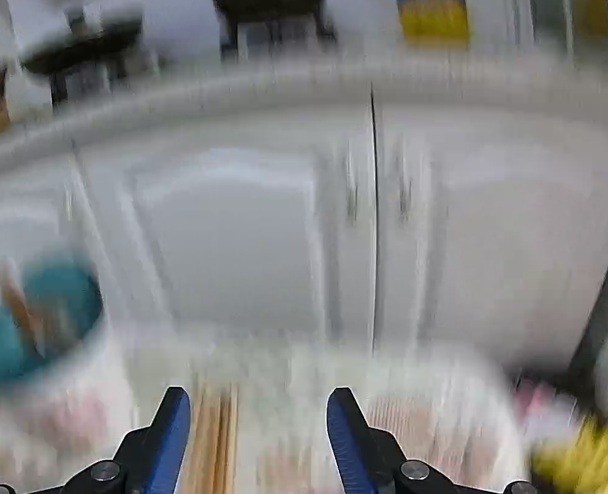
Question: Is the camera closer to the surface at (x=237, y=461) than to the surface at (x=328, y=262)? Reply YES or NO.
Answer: YES

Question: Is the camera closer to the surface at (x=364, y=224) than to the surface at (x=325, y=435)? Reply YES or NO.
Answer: NO

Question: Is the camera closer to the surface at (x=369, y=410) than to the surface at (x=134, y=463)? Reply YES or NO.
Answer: NO

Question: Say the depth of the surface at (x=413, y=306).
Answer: around 593 mm

